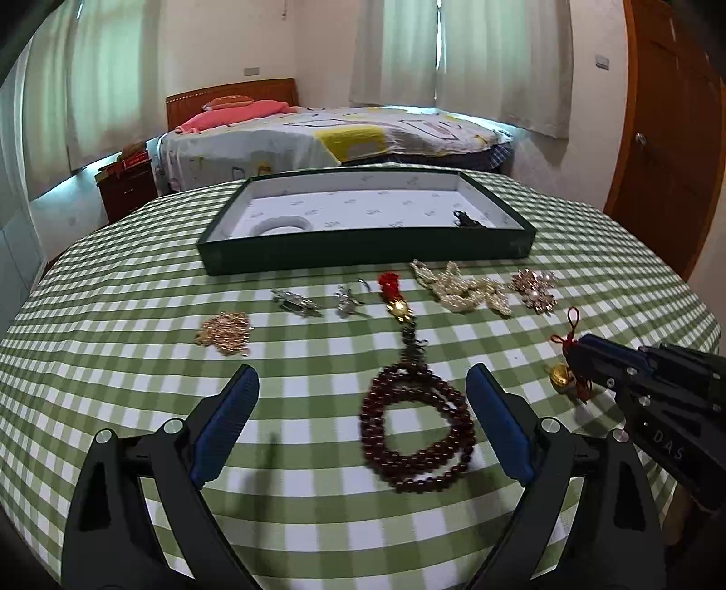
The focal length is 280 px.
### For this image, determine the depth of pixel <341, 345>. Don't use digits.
eighteen centimetres

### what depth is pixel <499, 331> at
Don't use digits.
nineteen centimetres

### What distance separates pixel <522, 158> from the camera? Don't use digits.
one hundred forty centimetres

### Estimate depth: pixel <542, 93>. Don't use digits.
one hundred three centimetres

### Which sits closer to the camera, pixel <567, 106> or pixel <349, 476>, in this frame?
pixel <349, 476>

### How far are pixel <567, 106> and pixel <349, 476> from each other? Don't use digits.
one hundred eighty-eight centimetres

